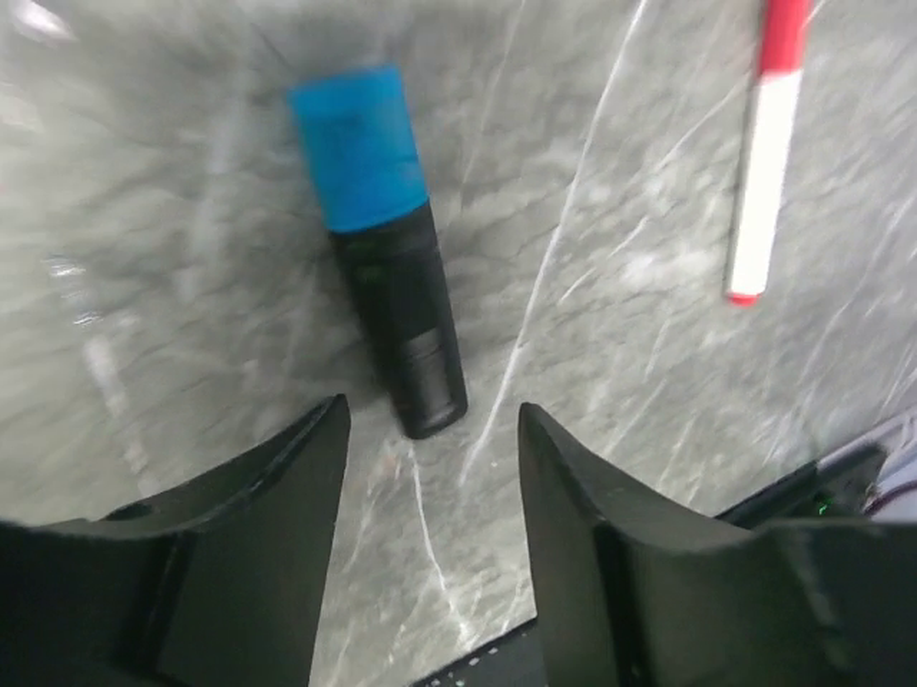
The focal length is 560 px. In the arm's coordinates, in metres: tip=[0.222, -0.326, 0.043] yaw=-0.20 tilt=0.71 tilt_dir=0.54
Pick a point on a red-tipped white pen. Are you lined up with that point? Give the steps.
Red-tipped white pen: pixel (765, 156)
Going straight down, the gripper lands at: (404, 386)
Gap right in the picture ≈ 0.154 m
Gap up in the picture ≈ 0.057 m
Picture right, in the arm's axes = (cos(yaw), sin(yaw)) = (cos(-0.20), sin(-0.20)) = (0.980, -0.199)
Picture up, in the arm's axes = (-sin(yaw), cos(yaw)) = (0.199, 0.980)
Move = gap right × picture right + gap up × picture up = 0.154 × (0.980, -0.199) + 0.057 × (0.199, 0.980) = (0.162, 0.025) m
New position = tip + move = (0.222, -0.326) + (0.162, 0.025) = (0.384, -0.301) m
Length of the move = √(0.162² + 0.025²) = 0.164 m
Lined up (within 0.02 m)? 0.164 ≥ 0.02, so no
